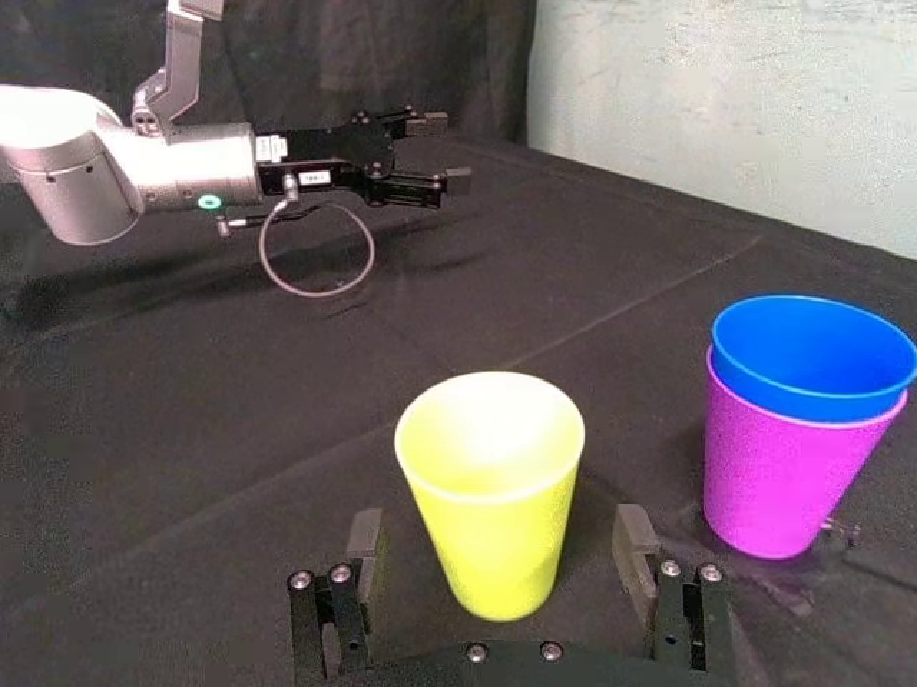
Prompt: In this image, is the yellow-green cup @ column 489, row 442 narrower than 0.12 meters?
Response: yes

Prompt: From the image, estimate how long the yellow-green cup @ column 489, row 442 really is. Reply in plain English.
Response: Tip to tip, the yellow-green cup @ column 489, row 442 measures about 0.088 meters.

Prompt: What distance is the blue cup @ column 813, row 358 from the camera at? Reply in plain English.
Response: The camera depth at the blue cup @ column 813, row 358 is 0.227 meters.

